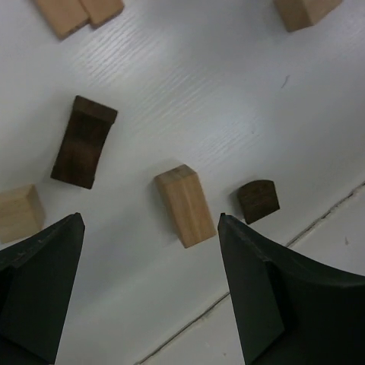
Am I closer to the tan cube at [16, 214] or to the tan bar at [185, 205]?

the tan bar

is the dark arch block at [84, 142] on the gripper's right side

no

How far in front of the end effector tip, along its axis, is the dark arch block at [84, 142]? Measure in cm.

about 8.4 centimeters

